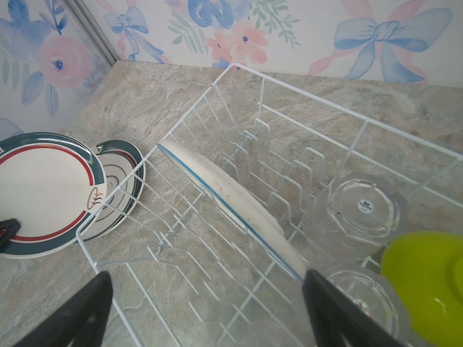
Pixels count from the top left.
Query: Moving the plate near x=36, y=179 away from the photo's centre by pushing: which side is the pusher on, left or right?
A. right B. left
Result: A.
Query: After spinning the image half a turn, is the plate near x=36, y=179 on the left-hand side?
A. yes B. no
Result: B.
